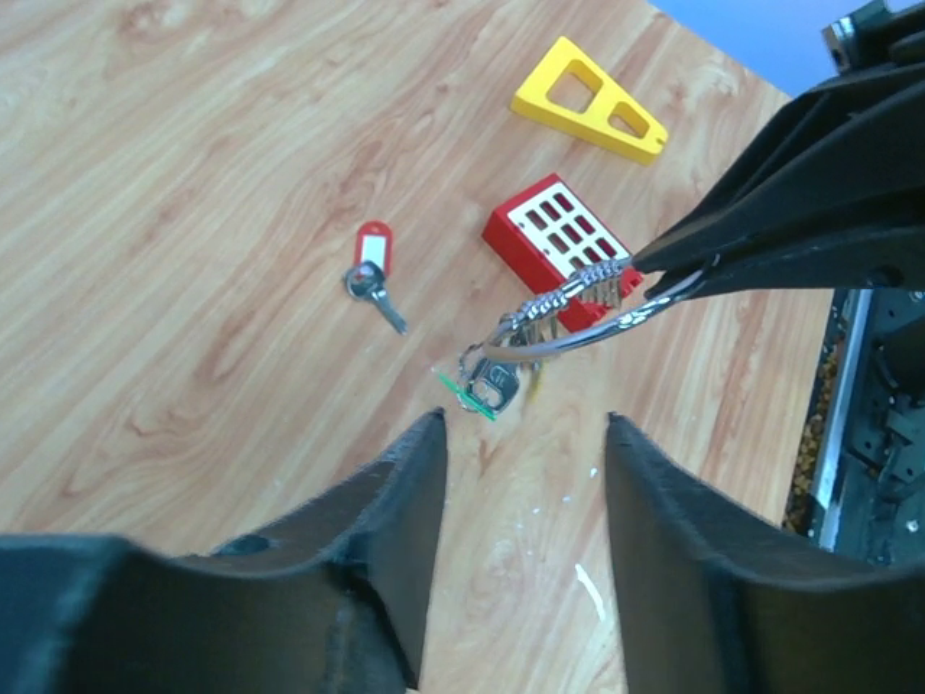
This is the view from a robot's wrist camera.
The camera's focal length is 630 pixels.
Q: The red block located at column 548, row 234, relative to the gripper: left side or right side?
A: right
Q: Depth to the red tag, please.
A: 406 millimetres
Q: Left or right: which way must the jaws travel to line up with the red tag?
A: left
